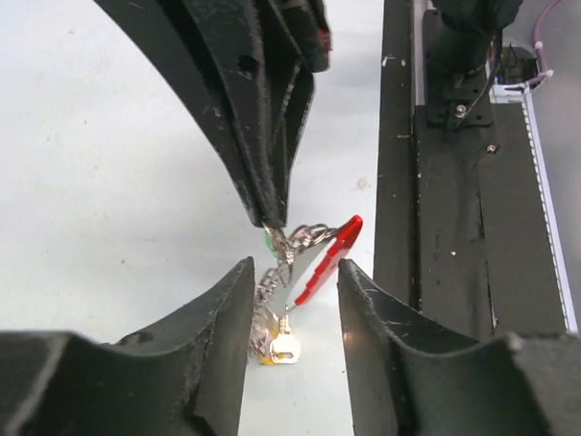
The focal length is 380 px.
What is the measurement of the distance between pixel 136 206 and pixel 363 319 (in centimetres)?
37.0

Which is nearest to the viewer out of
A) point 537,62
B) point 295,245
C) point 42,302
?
point 295,245

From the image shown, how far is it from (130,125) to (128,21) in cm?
36.7

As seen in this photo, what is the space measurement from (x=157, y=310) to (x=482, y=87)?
0.419 m

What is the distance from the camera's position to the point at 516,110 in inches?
16.29

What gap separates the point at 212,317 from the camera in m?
0.089

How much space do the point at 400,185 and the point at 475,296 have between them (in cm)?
13.9

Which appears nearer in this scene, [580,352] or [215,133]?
[580,352]

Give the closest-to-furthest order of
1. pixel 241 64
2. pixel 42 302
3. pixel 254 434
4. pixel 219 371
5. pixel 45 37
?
1. pixel 219 371
2. pixel 241 64
3. pixel 254 434
4. pixel 42 302
5. pixel 45 37

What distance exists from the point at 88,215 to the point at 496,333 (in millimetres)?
417

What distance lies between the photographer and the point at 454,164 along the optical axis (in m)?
0.390

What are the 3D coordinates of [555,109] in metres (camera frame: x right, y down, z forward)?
(0.298, -0.122, 0.412)

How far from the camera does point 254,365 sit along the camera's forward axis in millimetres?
320

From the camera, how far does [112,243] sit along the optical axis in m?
0.390

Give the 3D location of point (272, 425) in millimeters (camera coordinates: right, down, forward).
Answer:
(-15, 166, 296)

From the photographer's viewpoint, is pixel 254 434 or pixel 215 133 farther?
pixel 254 434

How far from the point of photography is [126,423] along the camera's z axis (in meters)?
0.047

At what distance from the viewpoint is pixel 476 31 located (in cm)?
37.4

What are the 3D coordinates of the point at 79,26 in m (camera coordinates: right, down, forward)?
(-0.319, -0.290, 0.573)

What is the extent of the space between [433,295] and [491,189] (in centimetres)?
12.9

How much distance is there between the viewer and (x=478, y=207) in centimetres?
36.5

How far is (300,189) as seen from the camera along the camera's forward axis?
39.9 cm

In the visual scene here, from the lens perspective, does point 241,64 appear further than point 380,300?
Yes
